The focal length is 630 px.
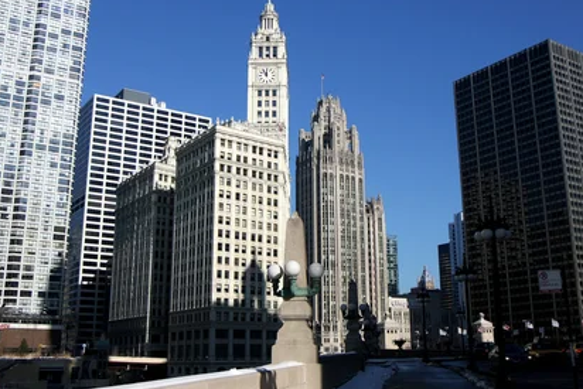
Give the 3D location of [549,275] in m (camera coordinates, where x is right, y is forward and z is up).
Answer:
(8.45, 20.45, -2.64)

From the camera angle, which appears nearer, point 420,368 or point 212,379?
point 212,379

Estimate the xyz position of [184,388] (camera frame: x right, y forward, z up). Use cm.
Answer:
(-142, 874, -259)

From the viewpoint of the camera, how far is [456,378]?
104ft

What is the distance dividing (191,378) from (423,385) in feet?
61.5

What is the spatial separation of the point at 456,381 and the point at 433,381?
1090 mm

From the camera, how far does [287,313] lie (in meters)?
19.1

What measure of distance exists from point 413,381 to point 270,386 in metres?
17.7

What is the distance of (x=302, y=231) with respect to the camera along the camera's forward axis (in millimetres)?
20209

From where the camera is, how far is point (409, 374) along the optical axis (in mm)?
35526

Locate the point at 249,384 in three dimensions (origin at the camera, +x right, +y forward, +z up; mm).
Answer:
(-730, 11571, -3373)

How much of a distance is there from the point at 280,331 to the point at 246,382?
25.2ft

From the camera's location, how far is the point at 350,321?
161 ft

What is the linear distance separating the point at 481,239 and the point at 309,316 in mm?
11792

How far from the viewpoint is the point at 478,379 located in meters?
28.7

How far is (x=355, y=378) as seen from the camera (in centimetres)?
3287

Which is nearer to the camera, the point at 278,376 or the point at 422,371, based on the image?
the point at 278,376

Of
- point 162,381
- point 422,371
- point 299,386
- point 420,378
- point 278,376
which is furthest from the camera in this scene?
point 422,371

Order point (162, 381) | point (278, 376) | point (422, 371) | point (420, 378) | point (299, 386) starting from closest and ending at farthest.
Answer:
1. point (162, 381)
2. point (278, 376)
3. point (299, 386)
4. point (420, 378)
5. point (422, 371)

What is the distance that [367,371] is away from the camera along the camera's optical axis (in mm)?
40363

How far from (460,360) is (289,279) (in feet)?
167

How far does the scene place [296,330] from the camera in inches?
746

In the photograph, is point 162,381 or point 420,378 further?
point 420,378
